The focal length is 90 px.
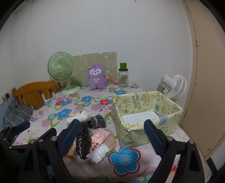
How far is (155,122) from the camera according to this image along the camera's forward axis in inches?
6.68

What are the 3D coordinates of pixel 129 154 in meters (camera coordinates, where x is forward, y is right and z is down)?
(0.193, 0.048, 0.155)

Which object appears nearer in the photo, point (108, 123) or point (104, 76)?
point (108, 123)

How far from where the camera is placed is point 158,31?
0.598m

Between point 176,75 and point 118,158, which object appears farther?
point 176,75

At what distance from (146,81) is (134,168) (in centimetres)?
79.4

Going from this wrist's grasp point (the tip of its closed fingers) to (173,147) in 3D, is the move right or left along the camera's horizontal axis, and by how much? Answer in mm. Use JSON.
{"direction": "right", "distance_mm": 53}

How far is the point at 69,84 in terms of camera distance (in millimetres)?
639

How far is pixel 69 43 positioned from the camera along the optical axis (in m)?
0.600

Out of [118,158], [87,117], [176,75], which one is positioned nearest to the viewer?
[118,158]

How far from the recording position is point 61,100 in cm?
50.7

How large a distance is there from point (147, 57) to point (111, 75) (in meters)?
0.385

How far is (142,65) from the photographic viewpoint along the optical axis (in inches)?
29.37

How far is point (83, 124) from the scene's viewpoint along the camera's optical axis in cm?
24.5

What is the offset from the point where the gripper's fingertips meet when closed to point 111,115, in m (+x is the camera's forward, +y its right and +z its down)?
(0.234, -0.005, 0.042)

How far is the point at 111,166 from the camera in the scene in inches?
6.45

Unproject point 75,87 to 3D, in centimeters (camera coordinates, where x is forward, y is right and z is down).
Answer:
(66.7, -30.1, -7.3)

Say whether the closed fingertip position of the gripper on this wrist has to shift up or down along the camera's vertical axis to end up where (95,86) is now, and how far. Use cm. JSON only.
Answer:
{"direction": "up", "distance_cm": 10.9}

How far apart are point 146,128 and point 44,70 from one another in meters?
0.958

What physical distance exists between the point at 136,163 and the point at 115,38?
81.2 centimetres

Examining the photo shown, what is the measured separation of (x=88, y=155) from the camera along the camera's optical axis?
0.174m

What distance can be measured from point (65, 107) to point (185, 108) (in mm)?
1466

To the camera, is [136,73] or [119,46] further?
[136,73]

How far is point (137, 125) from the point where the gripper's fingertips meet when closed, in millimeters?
67

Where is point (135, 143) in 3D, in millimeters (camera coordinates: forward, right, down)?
(193, 62, 118)

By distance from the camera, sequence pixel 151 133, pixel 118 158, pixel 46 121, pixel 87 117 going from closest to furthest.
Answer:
pixel 151 133 < pixel 118 158 < pixel 87 117 < pixel 46 121

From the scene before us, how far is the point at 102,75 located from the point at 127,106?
0.418 meters
